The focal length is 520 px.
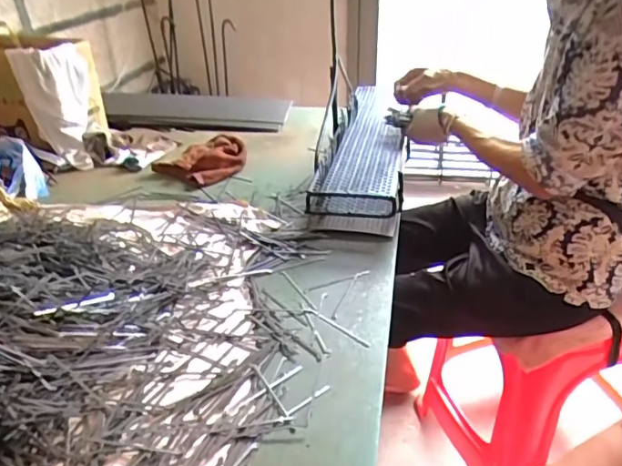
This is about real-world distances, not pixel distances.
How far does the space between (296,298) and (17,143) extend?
2.620ft

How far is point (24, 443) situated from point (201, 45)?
179.5 cm

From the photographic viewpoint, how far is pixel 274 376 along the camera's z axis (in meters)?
0.63

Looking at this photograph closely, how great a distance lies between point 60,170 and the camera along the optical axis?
1213 millimetres

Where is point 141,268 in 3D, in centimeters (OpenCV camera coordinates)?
(-26.8, 5.7, 83.1)

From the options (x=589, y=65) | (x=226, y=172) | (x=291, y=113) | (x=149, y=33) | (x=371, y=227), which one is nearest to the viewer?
(x=589, y=65)

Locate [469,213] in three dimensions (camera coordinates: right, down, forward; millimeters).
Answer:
(325, -40, 1070)

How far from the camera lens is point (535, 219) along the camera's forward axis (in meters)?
0.87

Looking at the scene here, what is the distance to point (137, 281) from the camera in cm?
78.1

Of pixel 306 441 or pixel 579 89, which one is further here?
pixel 579 89

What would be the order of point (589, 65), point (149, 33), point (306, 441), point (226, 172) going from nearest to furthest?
point (306, 441), point (589, 65), point (226, 172), point (149, 33)

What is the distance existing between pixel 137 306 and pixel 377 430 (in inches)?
15.01

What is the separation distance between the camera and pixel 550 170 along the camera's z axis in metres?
0.76

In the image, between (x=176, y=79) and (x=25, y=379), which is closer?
(x=25, y=379)

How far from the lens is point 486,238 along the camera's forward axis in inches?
39.15

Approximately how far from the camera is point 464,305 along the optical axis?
892mm

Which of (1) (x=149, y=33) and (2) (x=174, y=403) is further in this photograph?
(1) (x=149, y=33)

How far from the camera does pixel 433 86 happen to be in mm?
1175

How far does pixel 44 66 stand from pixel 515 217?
102.6 centimetres

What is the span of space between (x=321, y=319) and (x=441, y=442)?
0.77 metres

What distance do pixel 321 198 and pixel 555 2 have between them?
0.48 metres

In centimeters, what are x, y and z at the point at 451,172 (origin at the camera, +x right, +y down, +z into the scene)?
(69.9, -30.2, 260.6)

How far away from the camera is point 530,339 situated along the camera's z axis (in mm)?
899
